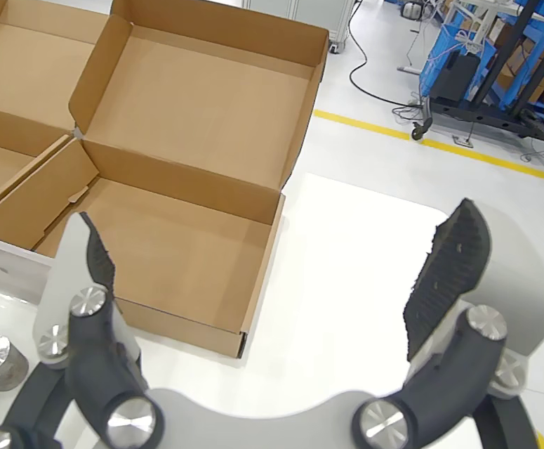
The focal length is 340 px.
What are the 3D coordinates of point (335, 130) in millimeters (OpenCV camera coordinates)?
(338, -517, 1792)

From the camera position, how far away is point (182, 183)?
0.487 m

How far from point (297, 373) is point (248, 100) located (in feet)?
1.197

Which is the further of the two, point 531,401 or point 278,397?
point 531,401

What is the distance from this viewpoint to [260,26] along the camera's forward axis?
1.490ft

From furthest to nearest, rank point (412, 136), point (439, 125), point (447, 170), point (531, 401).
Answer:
1. point (439, 125)
2. point (412, 136)
3. point (447, 170)
4. point (531, 401)

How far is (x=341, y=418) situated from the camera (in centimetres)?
6.3

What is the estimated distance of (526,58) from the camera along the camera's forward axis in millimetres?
2094

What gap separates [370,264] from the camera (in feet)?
1.617

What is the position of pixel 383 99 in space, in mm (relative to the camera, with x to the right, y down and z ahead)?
(725, -826, 2127)

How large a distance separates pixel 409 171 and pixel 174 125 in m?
1.436

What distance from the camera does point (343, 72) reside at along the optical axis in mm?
2327

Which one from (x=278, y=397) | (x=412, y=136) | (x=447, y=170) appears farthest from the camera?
(x=412, y=136)

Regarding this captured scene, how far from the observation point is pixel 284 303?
1.430ft

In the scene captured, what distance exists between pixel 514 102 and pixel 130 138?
2.406m

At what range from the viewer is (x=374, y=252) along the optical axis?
19.97 inches

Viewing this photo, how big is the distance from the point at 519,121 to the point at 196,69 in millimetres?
2192

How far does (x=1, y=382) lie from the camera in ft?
1.027

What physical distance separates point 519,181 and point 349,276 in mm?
1781

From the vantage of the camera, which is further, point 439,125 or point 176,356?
point 439,125

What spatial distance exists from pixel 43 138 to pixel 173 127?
20.8 cm

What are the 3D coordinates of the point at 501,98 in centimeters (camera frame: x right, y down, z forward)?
(147.7, -80.7, 203.0)

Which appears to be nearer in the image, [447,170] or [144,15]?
[144,15]
